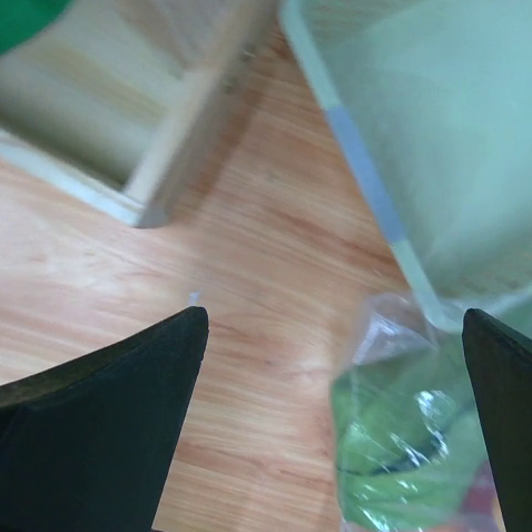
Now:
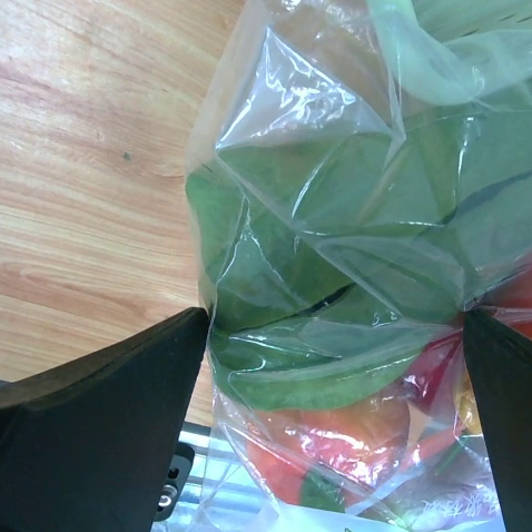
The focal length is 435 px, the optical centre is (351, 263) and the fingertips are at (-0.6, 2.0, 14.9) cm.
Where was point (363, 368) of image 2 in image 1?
[431, 492]
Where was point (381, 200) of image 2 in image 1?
[429, 380]
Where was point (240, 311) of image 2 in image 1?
[356, 461]
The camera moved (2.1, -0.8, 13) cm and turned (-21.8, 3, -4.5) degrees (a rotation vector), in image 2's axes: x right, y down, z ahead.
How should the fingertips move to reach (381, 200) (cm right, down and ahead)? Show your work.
In image 1: (429, 380)
Lens distortion: small
With the camera's turn undone = (429, 380) rotated by (21.8, -3, 4.5) degrees = (401, 216)
Shift in x = 401 - 381 = 20 px
Pixels from centre = 401 - 351 = 50 px
Depth = (focal length · move right - pixels from centre · move ahead) / shift = (435 · 2.1 - 50 · 13) / 20 = (913.5 - 650) / 20 = 263.5 / 20 = 13.2 cm
Right of the camera = (x - centre x) · depth / focal length = (381 - 351) · 13.2 / 435 = 0.9 cm
Down from the camera = (y - centre y) · depth / focal length = (200 - 263) · 13.2 / 435 = -1.9 cm
From the fingertips = (right, down, depth) - fingertips = (0.9, -1.9, 13.2) - (-0.6, 2.0, 14.9) = (1.5, -3.9, -1.7) cm
Is that point where the fingertips would close? no
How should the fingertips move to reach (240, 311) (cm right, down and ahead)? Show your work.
In image 1: (356, 461)
Lens distortion: small
With the camera's turn undone = (356, 461) rotated by (21.8, -3, 4.5) degrees = (326, 283)
Shift in x = 326 - 240 = 86 px
Pixels from centre = 326 - 351 = -25 px
Depth = (focal length · move right - pixels from centre · move ahead) / shift = (435 · 2.1 - (-25) · 13) / 86 = (913.5 - (-325)) / 86 = 1238.5 / 86 = 14.4 cm
Right of the camera = (x - centre x) · depth / focal length = (240 - 351) · 14.4 / 435 = -3.7 cm
Down from the camera = (y - centre y) · depth / focal length = (311 - 263) · 14.4 / 435 = 1.6 cm
From the fingertips = (right, down, depth) - fingertips = (-3.7, 1.6, 14.4) - (-0.6, 2.0, 14.9) = (-3.1, -0.4, -0.5) cm
Is that point where the fingertips would close? maybe
